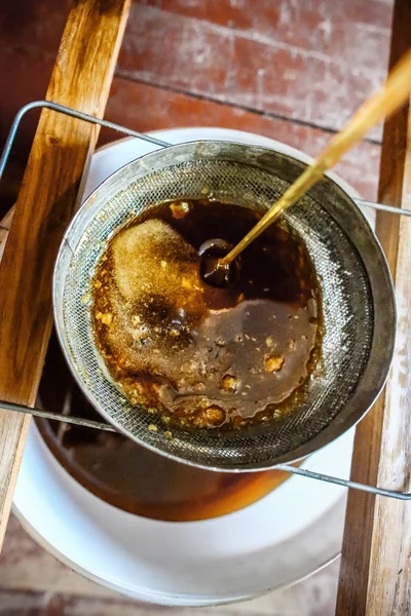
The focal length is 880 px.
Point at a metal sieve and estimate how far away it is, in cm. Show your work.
Pixel: (328, 255)
Endpoints: (87, 202), (380, 387)
Size in the image = sqrt((380 - 87)**2 + (387 - 202)**2) = 347 px
Actual size ~ 24.0 cm
Depth = focal length * actual size / size in the image = 880 * 24.0 / 347 = 60.9 cm
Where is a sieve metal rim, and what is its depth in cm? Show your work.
Pixel: (373, 270)
Endpoints: (96, 190), (382, 384)
Size in the image = sqrt((382 - 96)**2 + (384 - 190)**2) = 346 px
Actual size ~ 23.1 cm
Depth = focal length * actual size / size in the image = 880 * 23.1 / 346 = 58.8 cm
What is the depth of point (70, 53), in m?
0.61
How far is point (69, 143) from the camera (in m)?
0.61
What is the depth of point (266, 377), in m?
0.62
